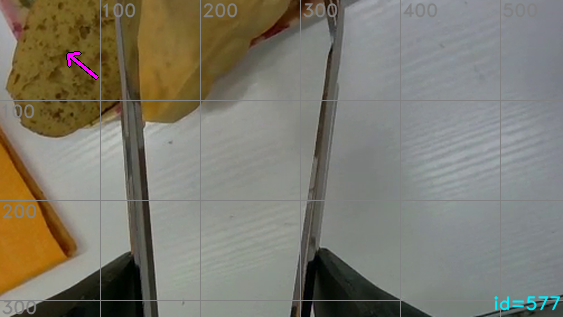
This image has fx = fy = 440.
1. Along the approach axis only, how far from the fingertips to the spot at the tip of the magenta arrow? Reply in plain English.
To be level with the spot at the tip of the magenta arrow, the gripper must still advance 13.0 centimeters.
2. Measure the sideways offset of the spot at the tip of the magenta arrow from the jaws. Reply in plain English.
Lining my fingers up with the spot at the tip of the magenta arrow takes a sideways move of 8.7 centimeters to the left.
